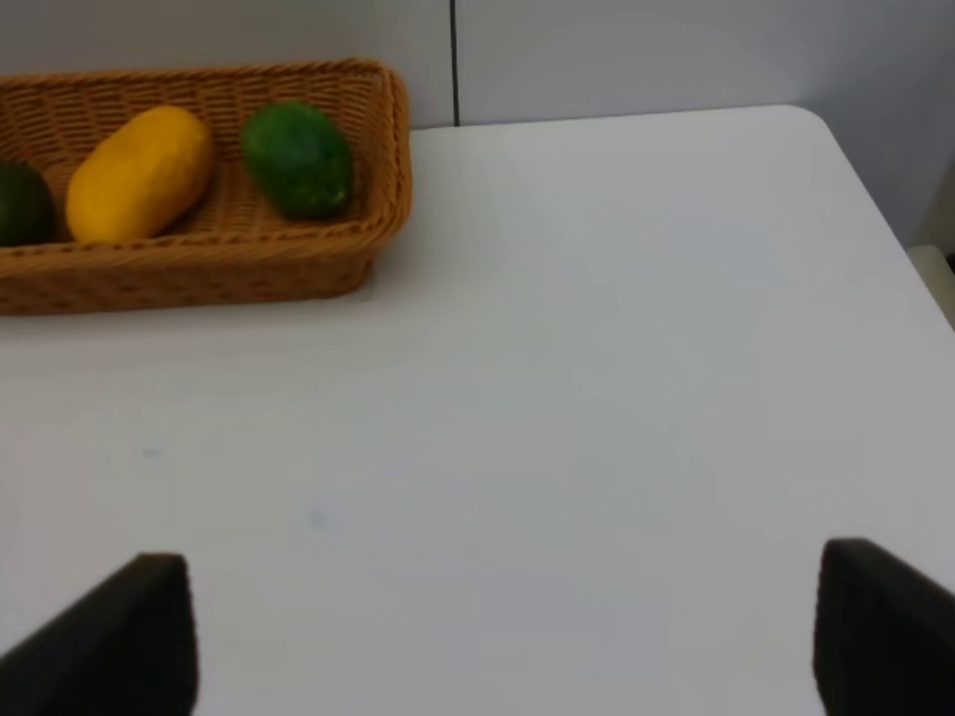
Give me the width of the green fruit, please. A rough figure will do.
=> 67 mm
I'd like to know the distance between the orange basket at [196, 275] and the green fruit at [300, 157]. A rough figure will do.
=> 103 mm
